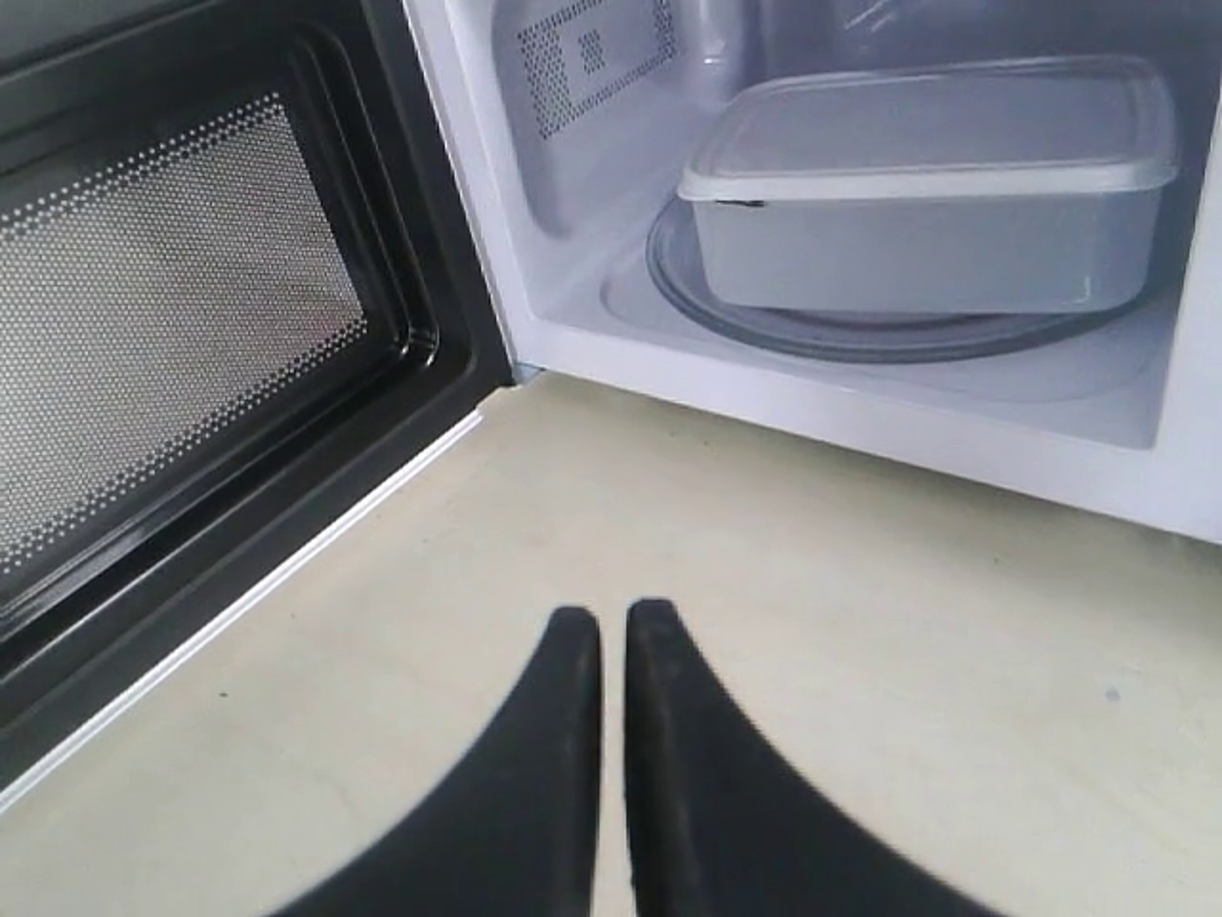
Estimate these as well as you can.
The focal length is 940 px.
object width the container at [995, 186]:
0.175 metres
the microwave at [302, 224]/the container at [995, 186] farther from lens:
the microwave
